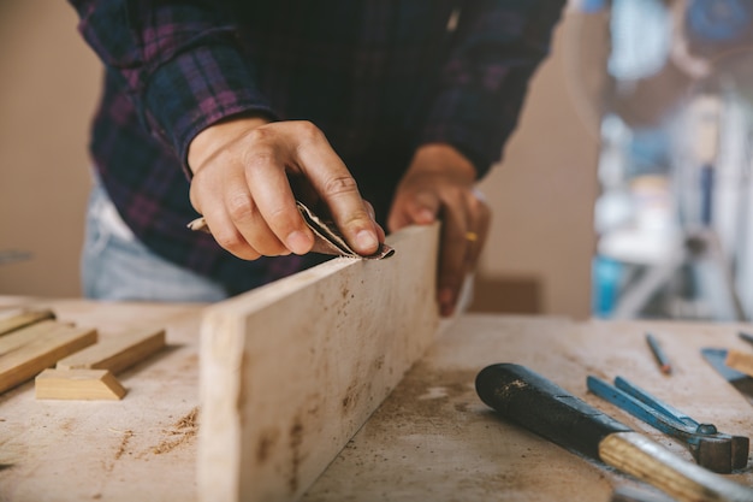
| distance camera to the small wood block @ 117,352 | 76.3 centimetres. |
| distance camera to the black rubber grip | 63.9 centimetres. |
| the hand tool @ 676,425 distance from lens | 64.9 centimetres. |
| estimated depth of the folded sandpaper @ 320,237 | 65.6 centimetres. |
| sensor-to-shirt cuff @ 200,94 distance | 73.5 centimetres. |
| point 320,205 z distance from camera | 67.3 centimetres. |
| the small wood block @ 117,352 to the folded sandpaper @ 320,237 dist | 20.7 centimetres. |
